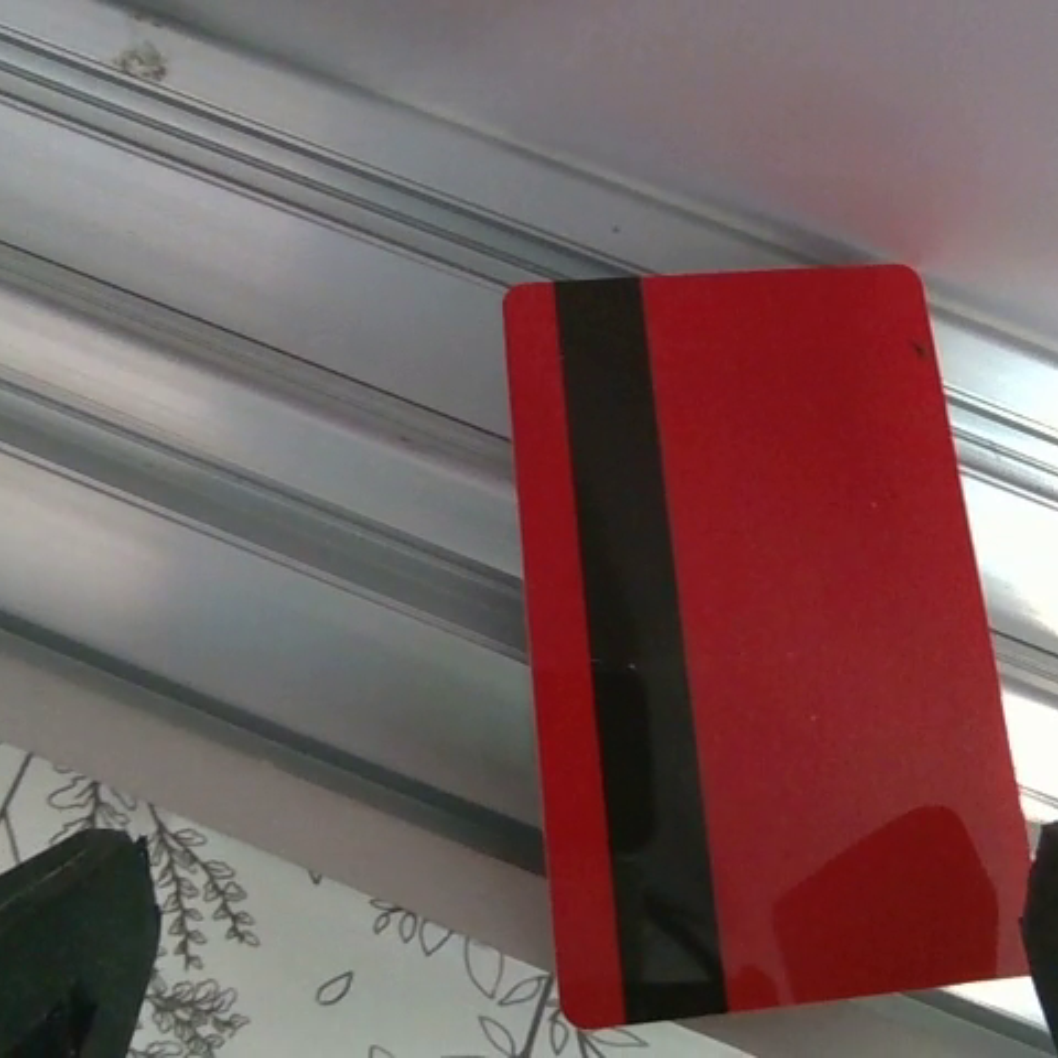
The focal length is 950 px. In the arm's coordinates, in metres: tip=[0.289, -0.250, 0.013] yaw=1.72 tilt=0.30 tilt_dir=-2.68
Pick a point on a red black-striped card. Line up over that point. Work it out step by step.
Red black-striped card: at (790, 836)
Where the gripper would land: (602, 842)
Offset right in the picture ≈ 0.020 m
Offset up in the picture ≈ -0.001 m
Picture right, in the arm's axes = (cos(yaw), sin(yaw)) = (cos(1.72), sin(1.72)) = (-0.149, 0.989)
Picture up, in the arm's axes = (-sin(yaw), cos(yaw)) = (-0.989, -0.149)
Move = offset right × picture right + offset up × picture up = 0.020 × (-0.149, 0.989) + (-0.001) × (-0.989, -0.149) = (-0.002, 0.020) m
Target = tip + move = (0.289, -0.250) + (-0.002, 0.020) = (0.287, -0.230) m
Length of the move = √((-0.002)² + 0.020²) = 0.02010 m
Lined up before moving (within 0.02 m)? 0.02010 ≥ 0.02, so no
